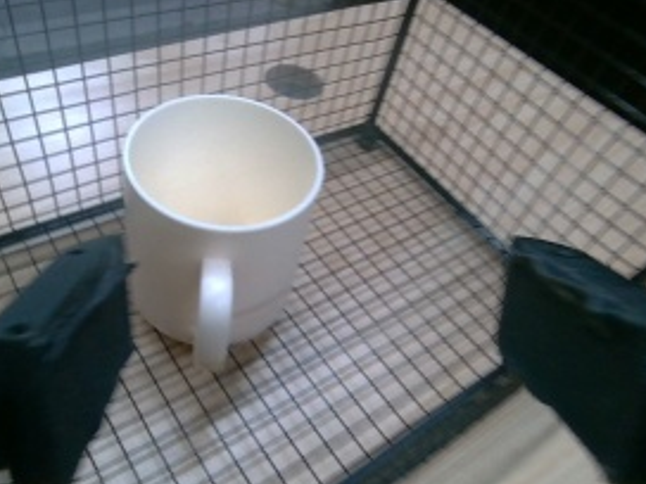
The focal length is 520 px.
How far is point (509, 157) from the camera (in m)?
0.400
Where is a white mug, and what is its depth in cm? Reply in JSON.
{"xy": [224, 160], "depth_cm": 25.7}
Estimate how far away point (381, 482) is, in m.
0.235
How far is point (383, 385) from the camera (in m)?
0.267
